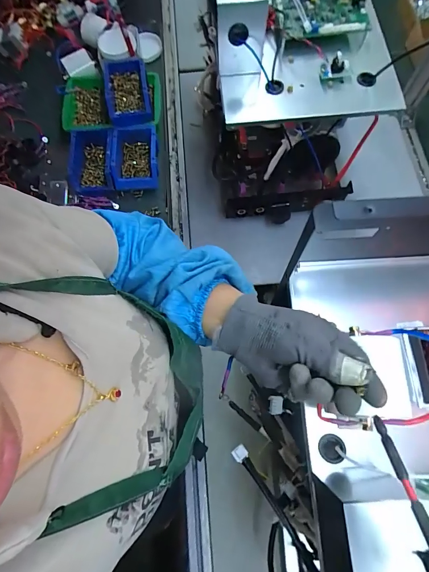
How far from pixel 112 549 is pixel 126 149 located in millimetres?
837

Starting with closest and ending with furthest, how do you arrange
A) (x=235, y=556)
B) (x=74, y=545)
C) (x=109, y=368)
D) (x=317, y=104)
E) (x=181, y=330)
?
1. (x=74, y=545)
2. (x=109, y=368)
3. (x=181, y=330)
4. (x=317, y=104)
5. (x=235, y=556)

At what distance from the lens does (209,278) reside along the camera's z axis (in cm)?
32.2

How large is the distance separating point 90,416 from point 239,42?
0.54 metres

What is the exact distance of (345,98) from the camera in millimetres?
514

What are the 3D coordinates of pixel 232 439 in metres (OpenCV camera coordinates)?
(0.037, 0.314, 0.657)

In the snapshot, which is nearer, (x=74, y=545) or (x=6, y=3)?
(x=74, y=545)

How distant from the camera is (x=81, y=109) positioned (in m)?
0.86

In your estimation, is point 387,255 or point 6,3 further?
point 6,3

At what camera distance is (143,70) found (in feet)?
2.63

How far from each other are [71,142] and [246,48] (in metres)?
0.53

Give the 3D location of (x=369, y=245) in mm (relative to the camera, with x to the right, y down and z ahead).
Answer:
(180, -47, 372)

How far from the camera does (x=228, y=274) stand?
0.33 m

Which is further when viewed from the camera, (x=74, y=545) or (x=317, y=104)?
(x=317, y=104)

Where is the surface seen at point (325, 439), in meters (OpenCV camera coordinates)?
(0.124, 0.171, 0.356)

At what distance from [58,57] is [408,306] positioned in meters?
1.06

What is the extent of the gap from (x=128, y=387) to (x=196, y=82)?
0.97 meters

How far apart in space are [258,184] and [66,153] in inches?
19.91

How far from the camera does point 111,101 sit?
0.80 metres

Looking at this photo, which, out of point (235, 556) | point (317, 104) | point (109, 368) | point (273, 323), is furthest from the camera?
point (235, 556)

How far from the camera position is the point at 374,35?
1.785 ft

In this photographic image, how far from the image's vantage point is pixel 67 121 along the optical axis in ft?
2.65

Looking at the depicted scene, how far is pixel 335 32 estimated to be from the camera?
0.54m
